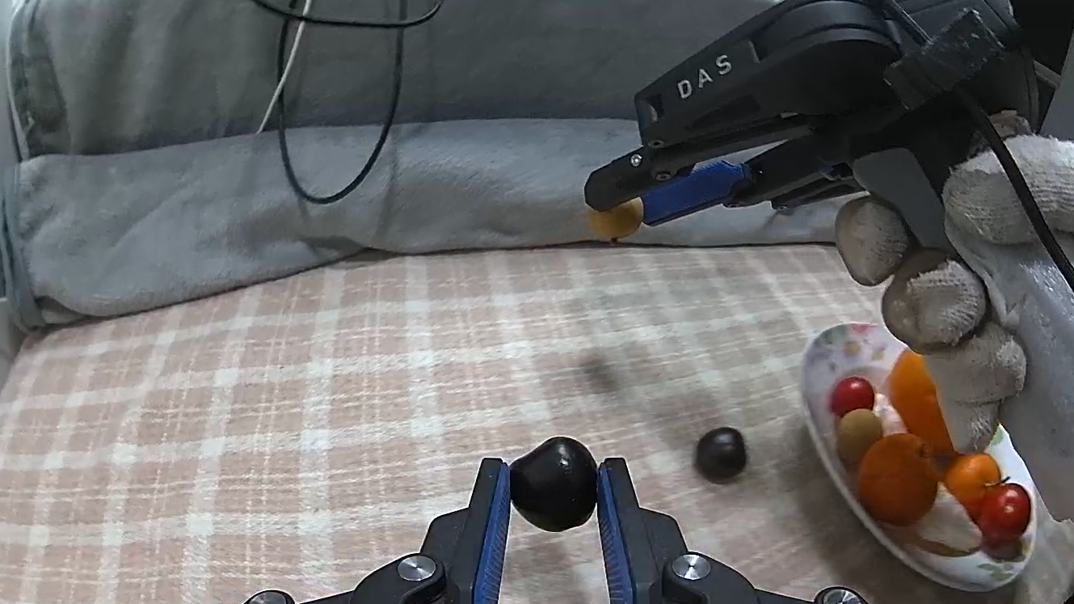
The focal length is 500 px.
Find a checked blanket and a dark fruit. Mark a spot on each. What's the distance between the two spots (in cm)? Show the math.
Checked blanket: at (241, 423), depth ≈ 18.5 cm
Dark fruit: at (553, 485), depth ≈ 12.5 cm
Gap across the image ≈ 13.7 cm
Depth gap = 18.5 - 12.5 = 6.0 cm
Total distance = sqrt(gap across the image^2 + depth gap^2) = sqrt(13.7^2 + 6.0^2) = 15.0 cm
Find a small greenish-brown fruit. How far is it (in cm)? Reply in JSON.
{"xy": [861, 431], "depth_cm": 20.2}
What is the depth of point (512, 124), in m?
0.287
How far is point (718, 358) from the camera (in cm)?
26.8
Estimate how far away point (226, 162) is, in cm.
23.0
